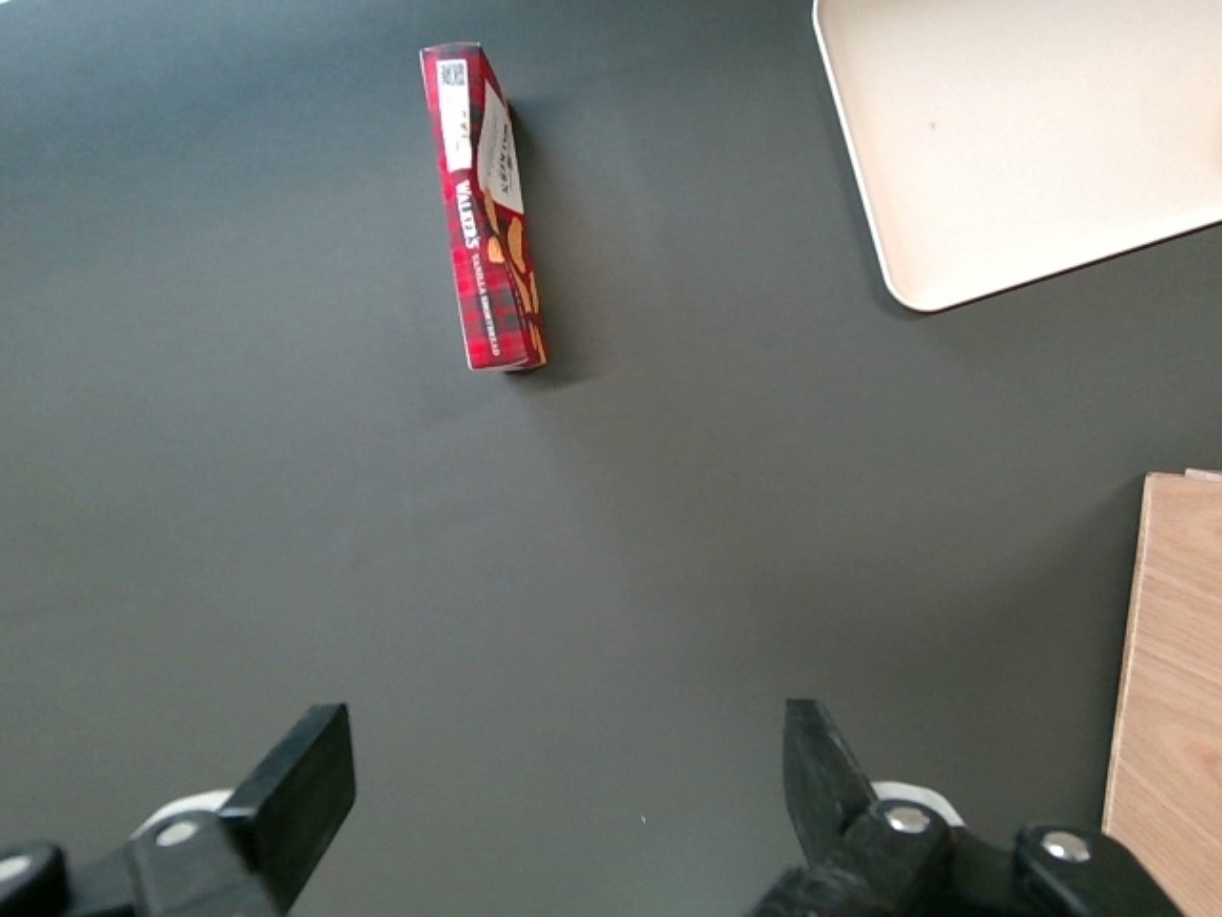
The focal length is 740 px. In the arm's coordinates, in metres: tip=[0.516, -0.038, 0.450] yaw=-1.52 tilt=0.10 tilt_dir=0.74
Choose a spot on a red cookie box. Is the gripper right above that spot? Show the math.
Red cookie box: at (472, 132)
Going straight down, the gripper lands at: (634, 484)
Gap right in the picture ≈ -0.100 m
Gap up in the picture ≈ 0.245 m
Picture right, in the arm's axes = (cos(yaw), sin(yaw)) = (cos(-1.52), sin(-1.52)) = (0.051, -0.999)
Picture up, in the arm's axes = (-sin(yaw), cos(yaw)) = (0.999, 0.051)
Move = gap right * picture right + gap up * picture up = -0.100 * (0.051, -0.999) + 0.245 * (0.999, 0.051) = (0.240, 0.112) m
New position = tip + move = (0.516, -0.038) + (0.240, 0.112) = (0.756, 0.074) m
Length of the move = sqrt(0.240^2 + 0.112^2) = 0.265 m
Lined up (within 0.02 m)? 0.265 >= 0.02, so no
